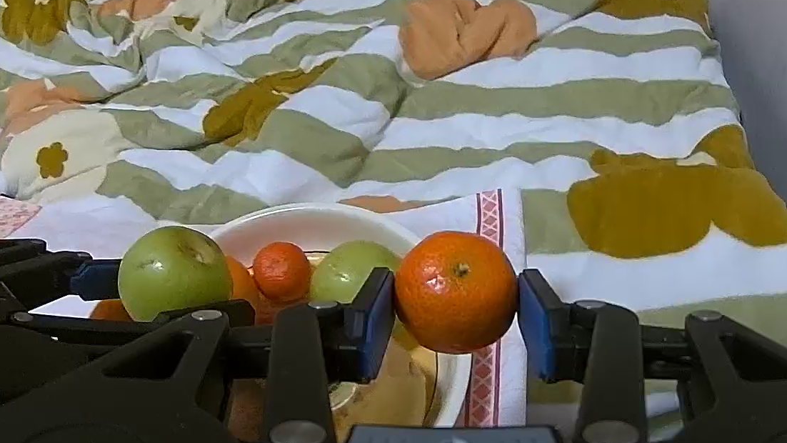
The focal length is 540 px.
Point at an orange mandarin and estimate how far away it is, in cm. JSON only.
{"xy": [455, 289], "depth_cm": 12.6}
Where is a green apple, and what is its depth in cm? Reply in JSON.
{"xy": [350, 268], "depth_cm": 26.2}
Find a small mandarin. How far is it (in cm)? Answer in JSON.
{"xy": [279, 268], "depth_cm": 29.2}
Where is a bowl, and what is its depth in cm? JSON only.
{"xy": [310, 219], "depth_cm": 32.2}
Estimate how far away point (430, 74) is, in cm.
78.8
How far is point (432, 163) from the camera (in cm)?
66.2
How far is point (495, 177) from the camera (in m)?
0.57
